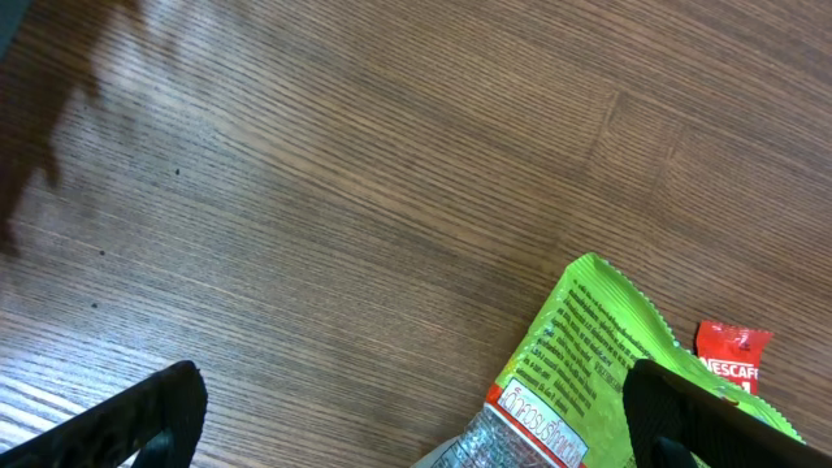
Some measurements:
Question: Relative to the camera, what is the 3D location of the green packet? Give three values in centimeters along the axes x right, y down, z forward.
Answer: (7.5, 3.9, 17.3)

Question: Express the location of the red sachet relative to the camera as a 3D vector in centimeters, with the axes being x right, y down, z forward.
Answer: (15.3, 5.4, 20.4)

